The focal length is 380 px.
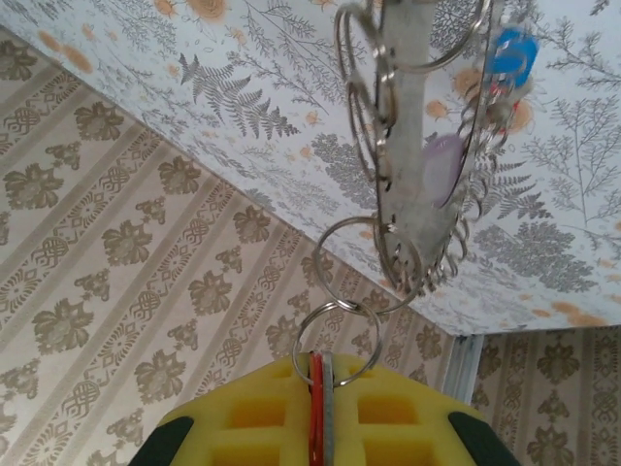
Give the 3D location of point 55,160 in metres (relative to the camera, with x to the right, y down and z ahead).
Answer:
(-0.369, -0.104, 0.535)

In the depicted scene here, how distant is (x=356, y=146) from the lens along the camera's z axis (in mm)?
415

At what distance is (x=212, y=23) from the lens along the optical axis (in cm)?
36.8

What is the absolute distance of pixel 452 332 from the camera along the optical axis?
71.8cm

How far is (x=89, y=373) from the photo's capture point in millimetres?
487

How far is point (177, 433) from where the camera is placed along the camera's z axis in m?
0.059

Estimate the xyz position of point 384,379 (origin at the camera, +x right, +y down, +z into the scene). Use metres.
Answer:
(0.014, 0.029, 0.076)

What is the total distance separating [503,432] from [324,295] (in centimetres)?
37.2

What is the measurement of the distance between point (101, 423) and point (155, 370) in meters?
0.086

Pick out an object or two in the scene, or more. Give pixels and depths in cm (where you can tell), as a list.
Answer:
- red key (315, 398): 6.9 cm
- purple key (441, 167)
- keyring (358, 308)
- blue key (511, 52)

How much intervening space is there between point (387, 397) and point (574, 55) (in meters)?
0.301

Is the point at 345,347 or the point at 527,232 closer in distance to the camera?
the point at 527,232

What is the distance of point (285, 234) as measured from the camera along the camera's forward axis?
673 millimetres

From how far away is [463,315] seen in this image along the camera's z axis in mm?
646

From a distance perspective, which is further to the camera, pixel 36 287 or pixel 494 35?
pixel 36 287

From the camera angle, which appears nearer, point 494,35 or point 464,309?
point 494,35

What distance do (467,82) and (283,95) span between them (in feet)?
0.613

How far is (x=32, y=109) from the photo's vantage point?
1.767ft
